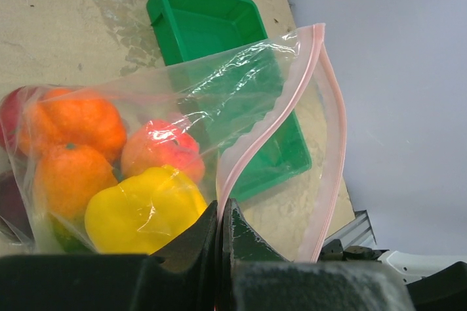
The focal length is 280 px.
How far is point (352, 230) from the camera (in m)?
0.738
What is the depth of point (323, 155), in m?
0.737
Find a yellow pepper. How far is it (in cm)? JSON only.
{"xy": [141, 212], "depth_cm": 18.7}
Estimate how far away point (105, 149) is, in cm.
23.6
